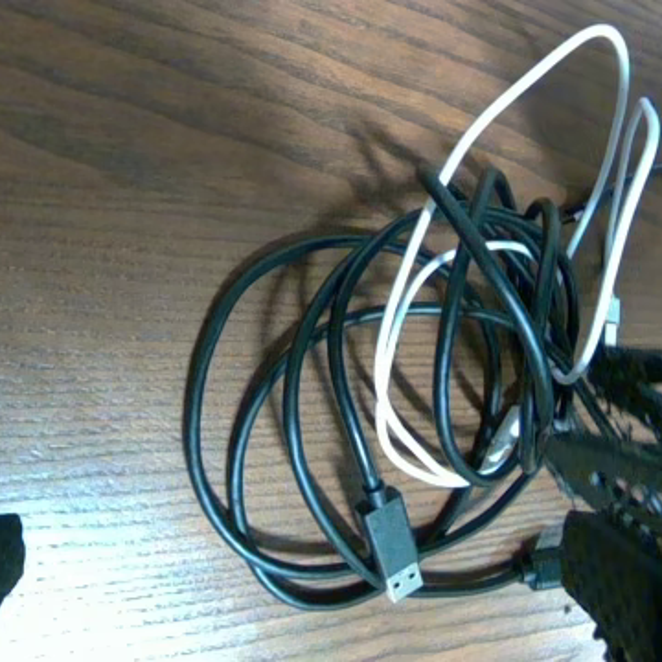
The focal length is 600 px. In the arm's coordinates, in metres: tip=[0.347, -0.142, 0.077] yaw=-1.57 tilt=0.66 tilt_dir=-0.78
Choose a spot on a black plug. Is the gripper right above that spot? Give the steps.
Black plug: pixel (385, 523)
Going straight down, the gripper lands at: (146, 448)
Offset right in the picture ~ 0.073 m
Offset up in the picture ~ -0.027 m
Picture right, in the arm's axes = (cos(yaw), sin(yaw)) = (cos(-1.57), sin(-1.57)) = (0.001, -1.000)
Picture up, in the arm's axes = (-sin(yaw), cos(yaw)) = (1.000, 0.001)
Move = offset right * picture right + offset up * picture up = 0.073 * (0.001, -1.000) + (-0.027) * (1.000, 0.001) = (-0.027, -0.073) m
New position = tip + move = (0.347, -0.142) + (-0.027, -0.073) = (0.320, -0.215) m
Distance to move = sqrt((-0.027)**2 + (-0.073)**2) = 0.078 m
Lined up (within 0.02 m)? 0.078 >= 0.02, so no
